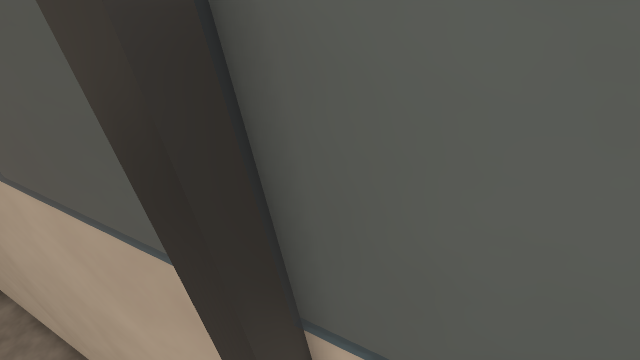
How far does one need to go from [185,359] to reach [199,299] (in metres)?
0.50

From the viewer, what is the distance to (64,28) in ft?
0.71

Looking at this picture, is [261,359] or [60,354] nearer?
[261,359]

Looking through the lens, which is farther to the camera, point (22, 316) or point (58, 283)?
point (22, 316)

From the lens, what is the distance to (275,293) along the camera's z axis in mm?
357

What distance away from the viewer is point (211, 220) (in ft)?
0.90

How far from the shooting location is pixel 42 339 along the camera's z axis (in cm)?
182.3

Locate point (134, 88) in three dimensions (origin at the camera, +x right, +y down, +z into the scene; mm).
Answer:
(-94, -46, 214)

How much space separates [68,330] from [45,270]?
23.90 inches

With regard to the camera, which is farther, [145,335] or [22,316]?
[22,316]

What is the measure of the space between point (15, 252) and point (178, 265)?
108.9 cm

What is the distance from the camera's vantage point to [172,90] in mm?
227

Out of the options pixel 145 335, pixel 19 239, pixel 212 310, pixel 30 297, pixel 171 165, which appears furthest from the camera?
pixel 30 297

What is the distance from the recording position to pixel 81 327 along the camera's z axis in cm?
127.8

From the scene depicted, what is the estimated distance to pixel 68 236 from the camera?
2.350 ft

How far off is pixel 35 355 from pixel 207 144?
2.02m

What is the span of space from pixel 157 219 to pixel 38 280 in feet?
3.84

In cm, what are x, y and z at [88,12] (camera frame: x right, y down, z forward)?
(-10.9, -7.9, 19.7)

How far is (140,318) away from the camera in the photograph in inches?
30.52

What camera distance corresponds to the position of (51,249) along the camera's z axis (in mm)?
856

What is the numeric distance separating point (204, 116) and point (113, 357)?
129.9 cm

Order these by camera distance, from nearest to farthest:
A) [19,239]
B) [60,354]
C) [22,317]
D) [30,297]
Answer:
[19,239]
[30,297]
[60,354]
[22,317]

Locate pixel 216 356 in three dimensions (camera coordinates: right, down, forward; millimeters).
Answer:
(-158, 270, 642)
